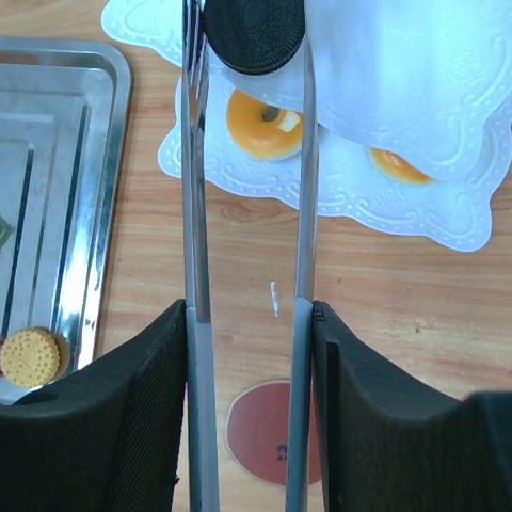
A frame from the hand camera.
Input: Is the yellow doughnut at (265, 127) positioned less than 0.1 metres from the arm's fingertips? Reply YES or NO.
Output: NO
Input: Range to the red coaster at (258, 411) in m?
Output: 0.349
